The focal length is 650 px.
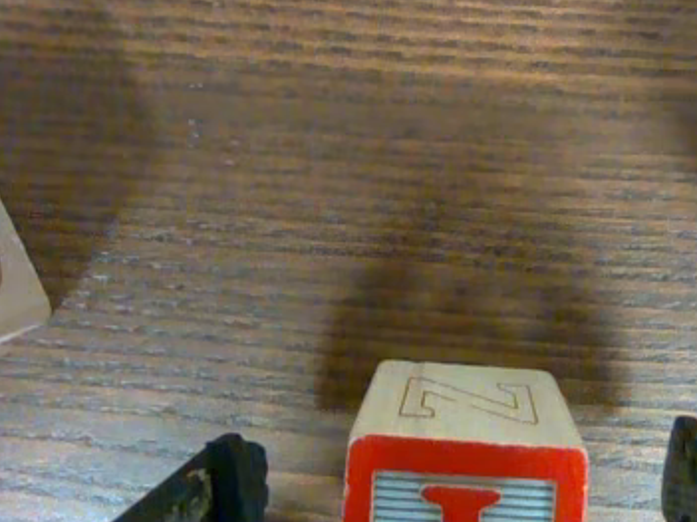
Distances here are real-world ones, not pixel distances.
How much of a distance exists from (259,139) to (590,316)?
0.064 m

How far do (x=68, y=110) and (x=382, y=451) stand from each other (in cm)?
8.1

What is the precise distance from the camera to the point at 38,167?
0.393 feet

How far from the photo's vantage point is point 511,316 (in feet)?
0.352

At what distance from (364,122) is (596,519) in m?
0.080

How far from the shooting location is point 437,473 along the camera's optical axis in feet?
0.263

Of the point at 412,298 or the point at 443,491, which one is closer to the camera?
the point at 443,491

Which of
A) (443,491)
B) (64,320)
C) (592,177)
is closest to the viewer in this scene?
(443,491)

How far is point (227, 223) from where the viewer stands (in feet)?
0.378

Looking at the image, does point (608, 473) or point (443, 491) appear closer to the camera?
point (443, 491)

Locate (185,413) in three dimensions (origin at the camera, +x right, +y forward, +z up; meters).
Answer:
(-0.028, 0.121, -0.027)

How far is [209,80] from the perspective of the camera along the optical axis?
11.3 cm

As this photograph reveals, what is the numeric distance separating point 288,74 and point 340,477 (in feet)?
0.232

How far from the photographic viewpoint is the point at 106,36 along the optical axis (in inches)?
4.52

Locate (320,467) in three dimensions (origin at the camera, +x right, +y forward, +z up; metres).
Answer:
(-0.004, 0.118, -0.037)

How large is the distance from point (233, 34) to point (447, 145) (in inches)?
1.60

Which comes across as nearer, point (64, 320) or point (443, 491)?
point (443, 491)

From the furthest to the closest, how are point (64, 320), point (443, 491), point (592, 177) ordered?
1. point (64, 320)
2. point (592, 177)
3. point (443, 491)

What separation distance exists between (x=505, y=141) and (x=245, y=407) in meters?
0.065

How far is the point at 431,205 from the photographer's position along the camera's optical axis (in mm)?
108

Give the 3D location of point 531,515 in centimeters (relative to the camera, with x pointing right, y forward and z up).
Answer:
(2.3, 7.9, -3.2)

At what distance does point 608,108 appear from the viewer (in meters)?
0.100

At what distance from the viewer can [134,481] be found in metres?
0.124
